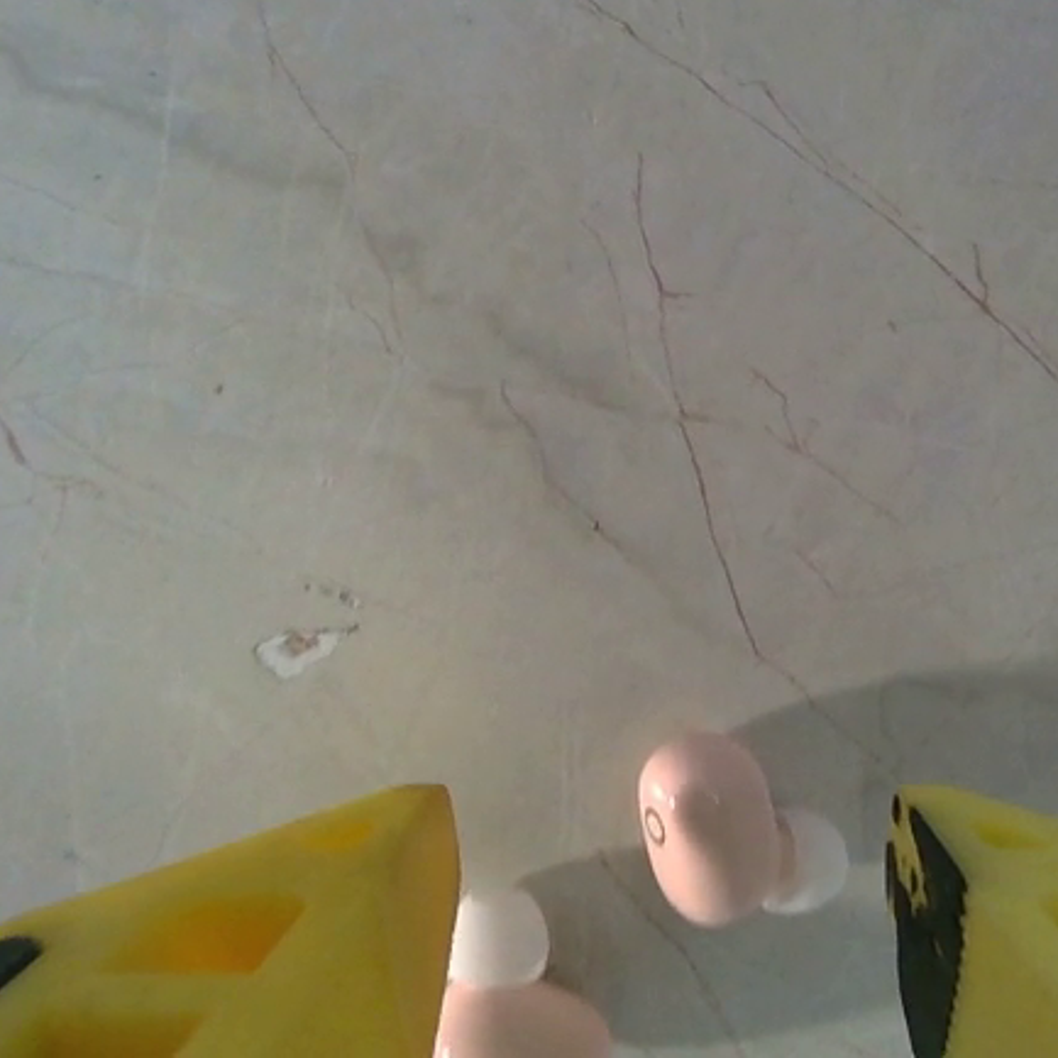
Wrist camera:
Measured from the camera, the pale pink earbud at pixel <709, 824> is 11.1 centimetres away.
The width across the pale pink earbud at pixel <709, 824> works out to 1.8 centimetres.
